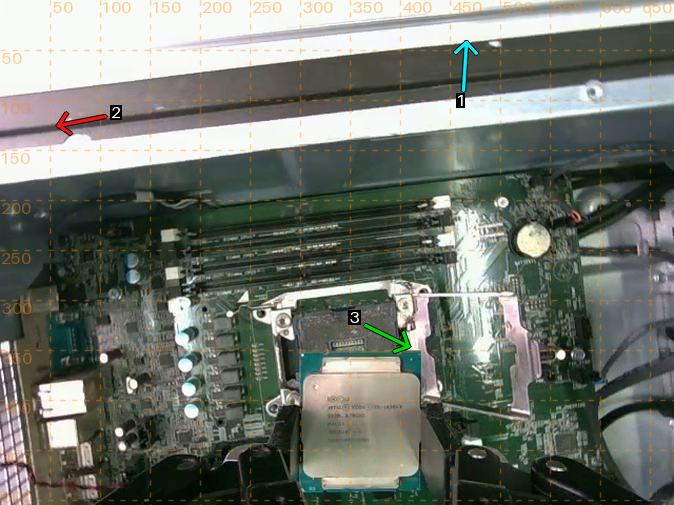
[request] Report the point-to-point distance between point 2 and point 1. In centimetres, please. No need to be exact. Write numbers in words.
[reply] nine centimetres
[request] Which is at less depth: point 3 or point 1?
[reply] point 1
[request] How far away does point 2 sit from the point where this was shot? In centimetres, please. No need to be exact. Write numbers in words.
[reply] nine centimetres
